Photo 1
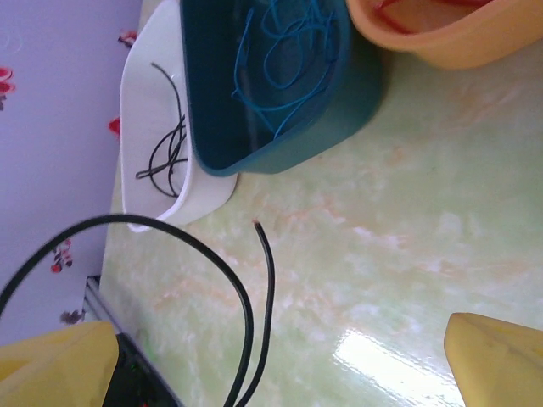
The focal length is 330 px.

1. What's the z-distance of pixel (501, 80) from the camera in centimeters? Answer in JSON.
{"result_cm": 18.0}
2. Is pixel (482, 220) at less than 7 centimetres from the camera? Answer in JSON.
{"result": false}
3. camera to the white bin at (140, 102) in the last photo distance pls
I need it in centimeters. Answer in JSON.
{"result_cm": 44.6}
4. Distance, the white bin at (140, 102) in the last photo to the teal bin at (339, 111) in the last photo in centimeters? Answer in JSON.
{"result_cm": 34.0}
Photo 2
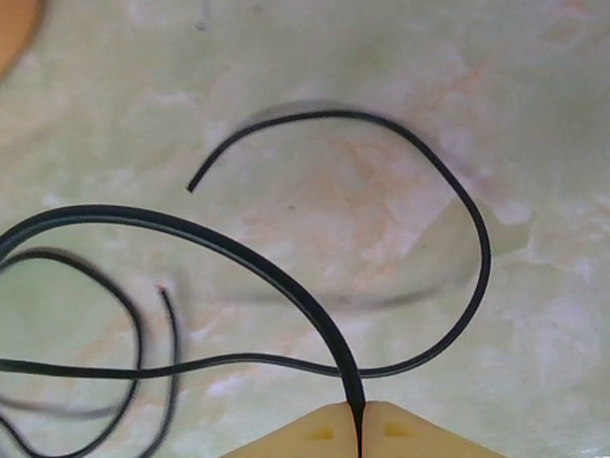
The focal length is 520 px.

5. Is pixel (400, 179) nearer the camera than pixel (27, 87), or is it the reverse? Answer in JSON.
{"result": "pixel (400, 179)"}
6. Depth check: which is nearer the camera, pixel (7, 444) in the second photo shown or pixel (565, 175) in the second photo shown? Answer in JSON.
{"result": "pixel (565, 175) in the second photo shown"}
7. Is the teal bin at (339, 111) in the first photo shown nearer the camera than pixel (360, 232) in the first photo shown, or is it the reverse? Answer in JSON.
{"result": "teal bin at (339, 111) in the first photo shown"}
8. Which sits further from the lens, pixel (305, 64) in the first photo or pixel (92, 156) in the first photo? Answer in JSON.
{"result": "pixel (92, 156) in the first photo"}
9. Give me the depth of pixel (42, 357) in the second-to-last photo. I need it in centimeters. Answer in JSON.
{"result_cm": 7.0}
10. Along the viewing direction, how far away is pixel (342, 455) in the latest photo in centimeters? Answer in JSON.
{"result_cm": 7.2}
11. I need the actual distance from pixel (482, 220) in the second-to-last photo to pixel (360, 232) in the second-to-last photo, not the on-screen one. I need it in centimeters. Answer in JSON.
{"result_cm": 7.8}
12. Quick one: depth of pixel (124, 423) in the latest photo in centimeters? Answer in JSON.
{"result_cm": 22.5}
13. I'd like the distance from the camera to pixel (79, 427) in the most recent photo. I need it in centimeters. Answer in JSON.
{"result_cm": 23.1}
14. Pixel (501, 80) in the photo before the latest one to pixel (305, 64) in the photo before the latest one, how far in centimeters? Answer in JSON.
{"result_cm": 15.1}
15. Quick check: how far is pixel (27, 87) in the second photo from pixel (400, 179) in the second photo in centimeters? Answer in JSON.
{"result_cm": 16.9}
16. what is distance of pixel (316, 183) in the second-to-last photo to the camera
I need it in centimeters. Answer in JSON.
{"result_cm": 26.8}
